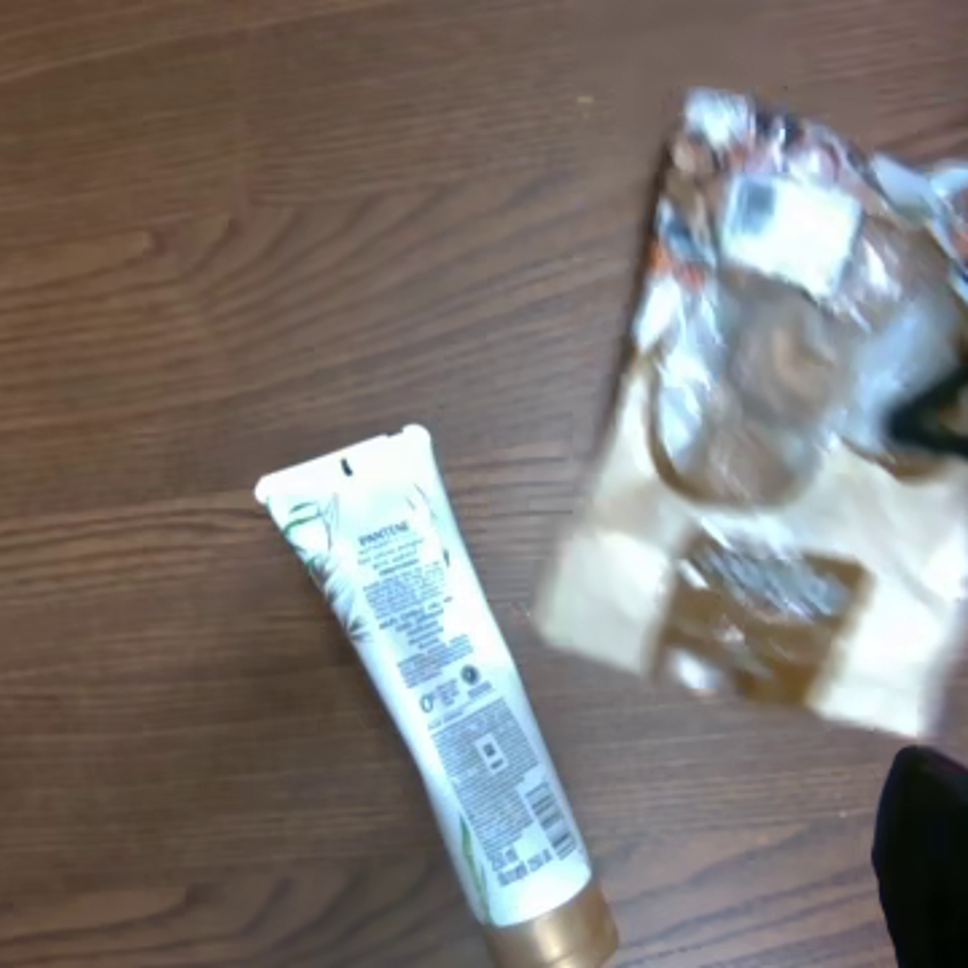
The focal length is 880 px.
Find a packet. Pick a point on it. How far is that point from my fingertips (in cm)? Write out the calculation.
Where the fingertips would meet: at (398, 796), depth ≈ 9.5 cm
Packet: at (762, 574), depth ≈ 35.7 cm
Forward = object depth − fingertip depth = 35.7 − 9.5 = 26.2 cm
Right of the fingertips ≈ 14.6 cm
Down from the fingertips ≈ 0.2 cm
Straight-line distance = √(forward² + right² + down²) = √(26.2² + 14.6² + 0.2²) = 30.0 cm
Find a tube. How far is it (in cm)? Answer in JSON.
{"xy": [356, 506], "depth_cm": 34.6}
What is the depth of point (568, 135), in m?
0.38
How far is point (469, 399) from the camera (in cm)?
37.5
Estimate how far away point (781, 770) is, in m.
0.35
